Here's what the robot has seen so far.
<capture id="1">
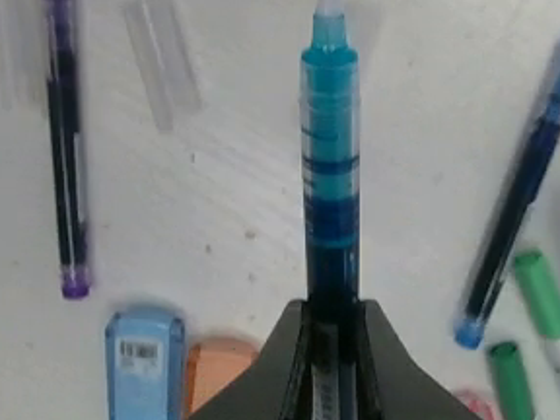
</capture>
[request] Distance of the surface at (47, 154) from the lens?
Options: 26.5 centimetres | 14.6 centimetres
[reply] 26.5 centimetres
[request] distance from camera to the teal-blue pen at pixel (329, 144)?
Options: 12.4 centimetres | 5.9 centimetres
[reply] 12.4 centimetres
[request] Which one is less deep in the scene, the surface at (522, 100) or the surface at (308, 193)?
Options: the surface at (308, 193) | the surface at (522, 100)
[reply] the surface at (308, 193)
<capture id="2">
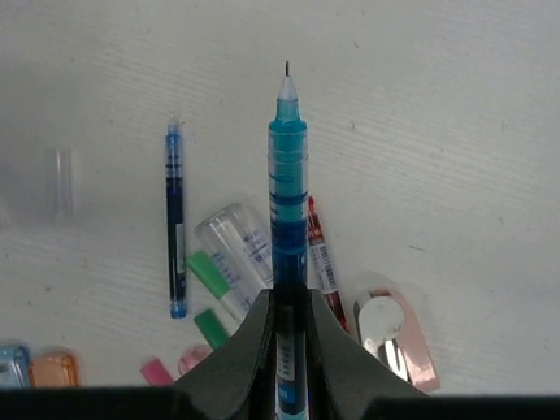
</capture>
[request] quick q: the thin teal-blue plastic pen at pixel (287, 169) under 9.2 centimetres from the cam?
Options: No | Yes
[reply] No
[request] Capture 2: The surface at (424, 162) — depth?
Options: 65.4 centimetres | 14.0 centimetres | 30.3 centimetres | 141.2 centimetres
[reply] 30.3 centimetres
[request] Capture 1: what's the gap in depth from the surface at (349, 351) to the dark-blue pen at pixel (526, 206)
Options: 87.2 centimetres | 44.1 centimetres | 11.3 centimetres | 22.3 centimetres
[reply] 11.3 centimetres
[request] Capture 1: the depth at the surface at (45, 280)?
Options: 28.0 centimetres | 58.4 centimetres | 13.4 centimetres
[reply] 28.0 centimetres
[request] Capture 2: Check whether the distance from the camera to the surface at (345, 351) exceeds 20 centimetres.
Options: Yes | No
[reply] No
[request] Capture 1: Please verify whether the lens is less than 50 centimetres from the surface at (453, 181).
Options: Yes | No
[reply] Yes
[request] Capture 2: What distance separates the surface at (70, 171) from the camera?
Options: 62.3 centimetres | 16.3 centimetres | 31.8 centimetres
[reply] 31.8 centimetres
